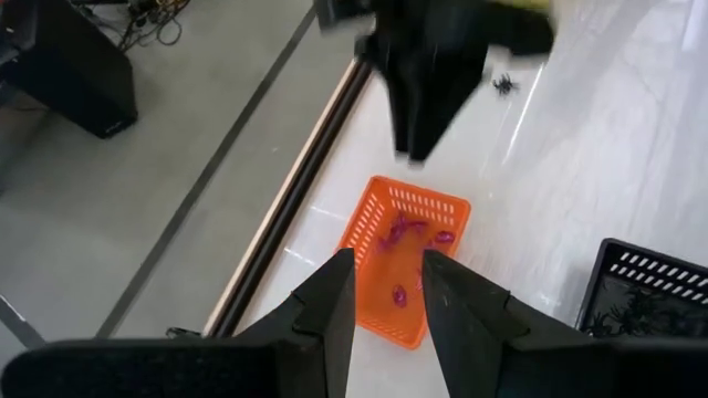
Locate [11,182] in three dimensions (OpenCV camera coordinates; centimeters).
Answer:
(-218.7, -12.6, 224.7)

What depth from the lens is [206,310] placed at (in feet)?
4.712

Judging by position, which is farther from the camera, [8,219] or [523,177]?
[8,219]

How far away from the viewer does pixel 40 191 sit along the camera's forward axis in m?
2.121

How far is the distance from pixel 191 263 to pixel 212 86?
3.479 ft

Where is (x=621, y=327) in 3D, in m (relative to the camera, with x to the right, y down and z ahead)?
(0.239, 0.113, 0.321)

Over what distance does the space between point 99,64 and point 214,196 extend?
116.2cm

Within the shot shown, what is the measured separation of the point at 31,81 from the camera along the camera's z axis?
171.6cm

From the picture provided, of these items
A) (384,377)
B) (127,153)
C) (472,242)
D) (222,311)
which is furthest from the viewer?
(127,153)

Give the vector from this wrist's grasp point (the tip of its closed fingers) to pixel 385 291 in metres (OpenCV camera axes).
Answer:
(0.021, 0.079, 0.288)

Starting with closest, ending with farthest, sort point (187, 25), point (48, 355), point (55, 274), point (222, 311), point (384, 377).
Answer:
point (48, 355) < point (384, 377) < point (222, 311) < point (55, 274) < point (187, 25)

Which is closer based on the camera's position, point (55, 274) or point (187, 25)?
point (55, 274)

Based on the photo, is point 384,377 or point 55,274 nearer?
point 384,377

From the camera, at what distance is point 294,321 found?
0.208 feet

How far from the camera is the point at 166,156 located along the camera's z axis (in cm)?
191.3

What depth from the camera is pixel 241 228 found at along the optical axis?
1.554 metres

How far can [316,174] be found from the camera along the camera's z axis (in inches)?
19.51

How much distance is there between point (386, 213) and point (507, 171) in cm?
14.9

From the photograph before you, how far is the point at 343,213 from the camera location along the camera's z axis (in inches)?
18.04

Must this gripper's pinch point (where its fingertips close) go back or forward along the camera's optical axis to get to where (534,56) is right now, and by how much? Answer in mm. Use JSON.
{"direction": "forward", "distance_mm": 77}

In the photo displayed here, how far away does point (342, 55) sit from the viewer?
1.824 meters

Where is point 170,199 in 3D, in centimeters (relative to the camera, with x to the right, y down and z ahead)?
(-92.1, -1.7, 176.5)

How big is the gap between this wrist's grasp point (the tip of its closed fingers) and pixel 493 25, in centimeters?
13.5

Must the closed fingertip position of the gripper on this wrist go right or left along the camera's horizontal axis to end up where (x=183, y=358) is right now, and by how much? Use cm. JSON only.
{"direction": "left", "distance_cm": 2.7}

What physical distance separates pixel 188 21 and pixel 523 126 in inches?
105.92

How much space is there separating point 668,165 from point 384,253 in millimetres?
312
